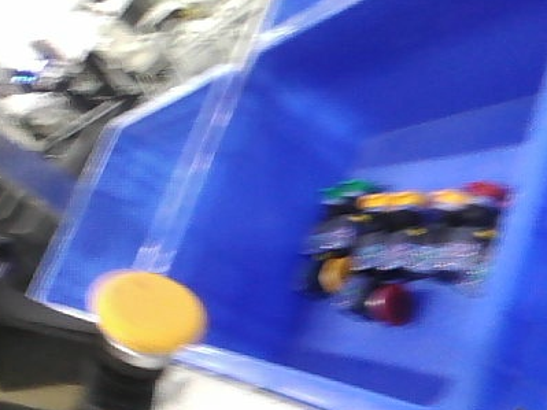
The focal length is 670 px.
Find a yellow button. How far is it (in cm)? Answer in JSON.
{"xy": [148, 313], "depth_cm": 23.5}
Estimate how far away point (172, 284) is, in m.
0.248
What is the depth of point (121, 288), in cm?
23.9
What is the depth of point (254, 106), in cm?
68.6
